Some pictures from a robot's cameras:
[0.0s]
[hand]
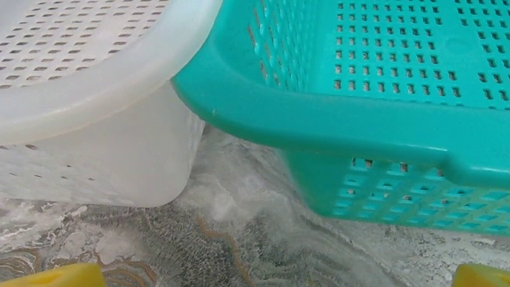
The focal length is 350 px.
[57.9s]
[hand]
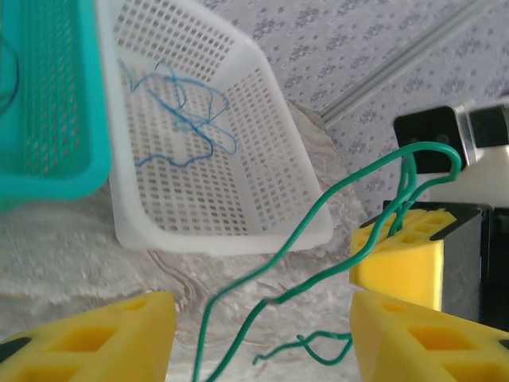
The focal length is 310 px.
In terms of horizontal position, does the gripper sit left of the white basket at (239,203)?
no
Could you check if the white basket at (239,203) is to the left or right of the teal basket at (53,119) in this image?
right
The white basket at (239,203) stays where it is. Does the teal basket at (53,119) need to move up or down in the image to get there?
down
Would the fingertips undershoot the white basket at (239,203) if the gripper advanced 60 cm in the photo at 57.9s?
no
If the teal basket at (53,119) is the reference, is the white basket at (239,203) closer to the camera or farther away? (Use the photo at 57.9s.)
farther
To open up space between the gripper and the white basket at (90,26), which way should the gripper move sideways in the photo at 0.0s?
right
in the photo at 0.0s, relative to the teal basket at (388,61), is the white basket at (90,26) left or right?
left
